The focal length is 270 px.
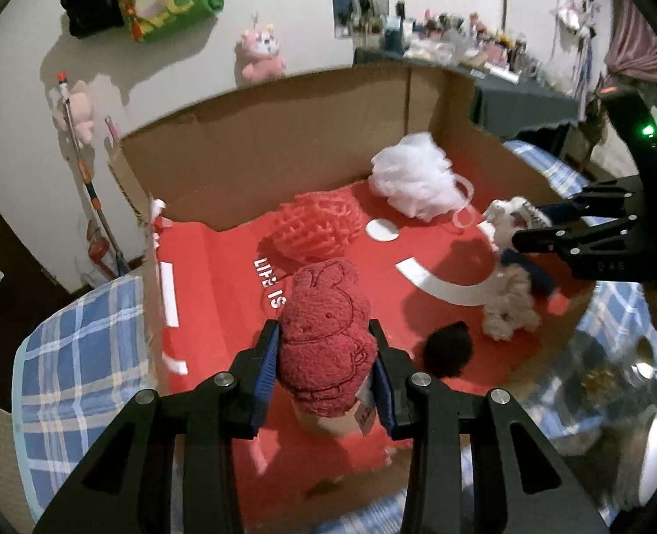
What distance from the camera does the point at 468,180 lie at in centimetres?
29.1

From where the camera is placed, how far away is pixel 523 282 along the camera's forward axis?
168 mm

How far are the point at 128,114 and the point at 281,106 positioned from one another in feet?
3.14

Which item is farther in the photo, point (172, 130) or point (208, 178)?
point (208, 178)

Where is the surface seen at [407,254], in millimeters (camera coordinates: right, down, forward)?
(72, -11, 241)

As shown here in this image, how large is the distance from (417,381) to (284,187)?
23.6 cm

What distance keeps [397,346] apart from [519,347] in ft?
0.35

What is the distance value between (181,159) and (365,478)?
26.9 centimetres

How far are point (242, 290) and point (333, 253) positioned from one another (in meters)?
0.09

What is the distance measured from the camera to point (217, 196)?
0.771 ft

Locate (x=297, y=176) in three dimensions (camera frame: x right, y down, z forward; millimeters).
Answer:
(-32, -92, 264)

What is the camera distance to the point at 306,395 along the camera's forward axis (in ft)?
0.29

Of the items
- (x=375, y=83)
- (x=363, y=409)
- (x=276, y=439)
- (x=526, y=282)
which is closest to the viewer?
(x=363, y=409)

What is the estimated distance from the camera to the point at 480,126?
2.044 feet

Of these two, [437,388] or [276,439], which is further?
[276,439]

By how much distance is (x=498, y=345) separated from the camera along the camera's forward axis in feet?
0.59

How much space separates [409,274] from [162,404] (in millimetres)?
206

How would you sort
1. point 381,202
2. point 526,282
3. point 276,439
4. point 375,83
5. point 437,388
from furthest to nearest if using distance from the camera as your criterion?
point 381,202 → point 375,83 → point 526,282 → point 276,439 → point 437,388

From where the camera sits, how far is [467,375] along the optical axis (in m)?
0.17

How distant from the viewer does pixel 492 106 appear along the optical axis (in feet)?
1.94

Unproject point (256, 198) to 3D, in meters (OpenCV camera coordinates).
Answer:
(-0.073, -0.069, 0.260)

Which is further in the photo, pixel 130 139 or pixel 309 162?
pixel 309 162

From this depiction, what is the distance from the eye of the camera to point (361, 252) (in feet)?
0.80
